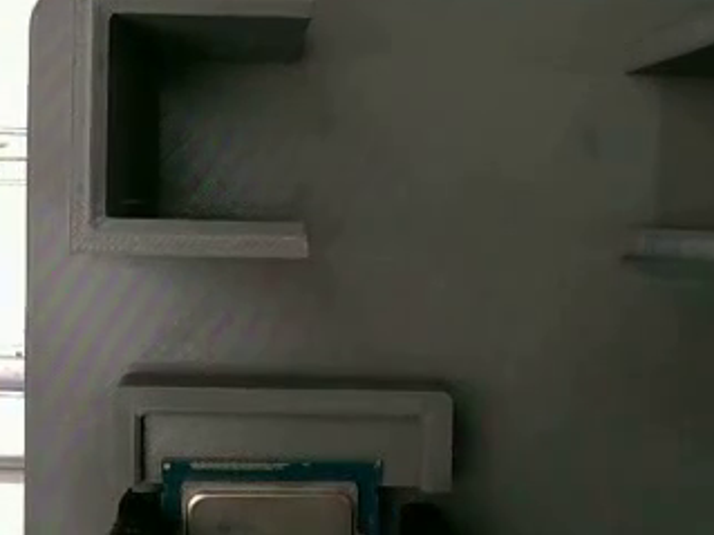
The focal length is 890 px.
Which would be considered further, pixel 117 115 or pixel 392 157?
pixel 392 157

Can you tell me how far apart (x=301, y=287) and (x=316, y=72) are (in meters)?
0.039

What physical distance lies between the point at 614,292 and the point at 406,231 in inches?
1.58

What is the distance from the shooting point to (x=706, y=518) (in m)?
0.176

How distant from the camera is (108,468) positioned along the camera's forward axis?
158mm

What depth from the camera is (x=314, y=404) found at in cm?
15.3

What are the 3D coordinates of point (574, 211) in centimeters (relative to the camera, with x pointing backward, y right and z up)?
(-16.8, 3.9, 1.0)

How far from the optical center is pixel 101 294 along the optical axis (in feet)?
0.514

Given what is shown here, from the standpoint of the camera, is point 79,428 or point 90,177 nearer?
point 90,177

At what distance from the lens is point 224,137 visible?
0.520 ft

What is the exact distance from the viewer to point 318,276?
16.2 centimetres

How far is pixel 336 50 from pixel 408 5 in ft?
0.050

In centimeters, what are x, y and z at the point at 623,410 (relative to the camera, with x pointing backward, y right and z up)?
(-17.2, 4.9, -2.7)

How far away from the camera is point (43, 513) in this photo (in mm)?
158

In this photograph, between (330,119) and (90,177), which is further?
(330,119)

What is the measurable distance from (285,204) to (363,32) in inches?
1.34

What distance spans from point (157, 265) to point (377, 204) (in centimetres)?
4.1

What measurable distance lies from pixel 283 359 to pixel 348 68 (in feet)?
0.177

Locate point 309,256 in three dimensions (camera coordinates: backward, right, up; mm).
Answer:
(-162, -9, 2)

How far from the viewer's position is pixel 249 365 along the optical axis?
16.1 cm

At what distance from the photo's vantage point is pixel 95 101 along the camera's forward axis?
11.8cm
